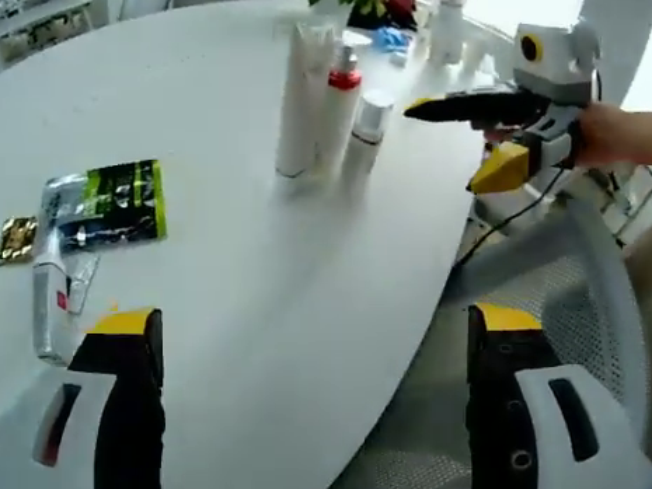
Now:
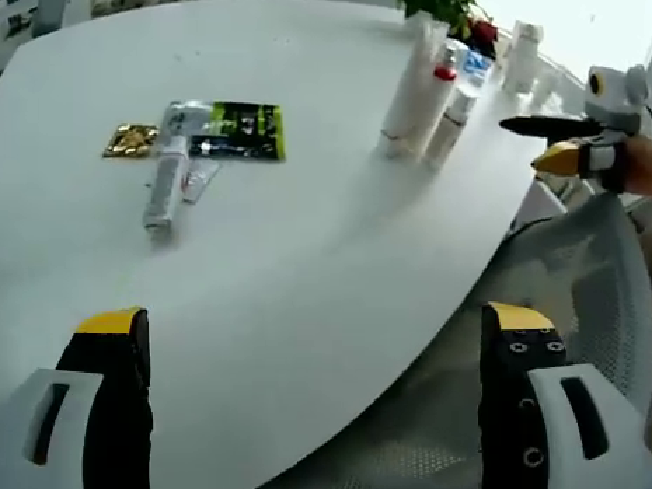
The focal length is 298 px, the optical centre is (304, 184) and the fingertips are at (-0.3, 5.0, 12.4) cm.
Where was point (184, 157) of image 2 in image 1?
[55, 266]
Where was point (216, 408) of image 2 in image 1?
out of view
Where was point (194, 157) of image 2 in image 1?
[72, 253]
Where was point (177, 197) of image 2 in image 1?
[55, 319]
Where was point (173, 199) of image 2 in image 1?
[50, 325]
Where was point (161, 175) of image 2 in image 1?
[37, 295]
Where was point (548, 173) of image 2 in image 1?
[494, 193]
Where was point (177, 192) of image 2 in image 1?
[54, 314]
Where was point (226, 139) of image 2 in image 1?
[102, 221]
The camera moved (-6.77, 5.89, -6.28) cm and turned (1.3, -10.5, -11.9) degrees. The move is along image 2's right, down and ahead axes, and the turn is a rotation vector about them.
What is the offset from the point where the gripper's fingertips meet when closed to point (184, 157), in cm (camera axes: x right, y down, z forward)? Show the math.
In image 1: (55, 266)
Lens distortion: too large to triangulate
Depth ≈ 27.3 cm
Right of the camera ≈ -11.7 cm
Down from the camera ≈ -2.6 cm
From the fingertips = (right, down, depth) - fingertips = (-11.7, -2.6, 27.3) - (-0.3, 5.0, 12.4) = (-11.4, -7.6, 14.9) cm
Would closing now pinch that exact spot? no
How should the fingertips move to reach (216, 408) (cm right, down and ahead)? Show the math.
In image 1: out of view, so can't triangulate
Depth ≈ 15.2 cm
Right of the camera ≈ -5.9 cm
Down from the camera ≈ 15.1 cm
From the fingertips = (right, down, depth) - fingertips = (-5.9, 15.1, 15.2) - (-0.3, 5.0, 12.4) = (-5.6, 10.1, 2.8) cm
Would closing now pinch that exact spot? no
